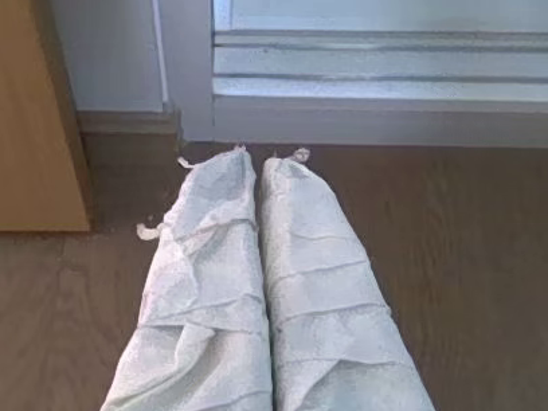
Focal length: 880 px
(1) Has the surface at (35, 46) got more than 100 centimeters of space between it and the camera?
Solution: no
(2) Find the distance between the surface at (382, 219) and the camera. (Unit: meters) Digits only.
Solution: 0.897
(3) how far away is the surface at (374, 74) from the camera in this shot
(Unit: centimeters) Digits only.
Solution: 91.2
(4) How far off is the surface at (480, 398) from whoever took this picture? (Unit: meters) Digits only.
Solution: 0.800
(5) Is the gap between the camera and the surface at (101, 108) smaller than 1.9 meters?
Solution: yes
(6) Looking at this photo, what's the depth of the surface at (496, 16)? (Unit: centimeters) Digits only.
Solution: 95.5
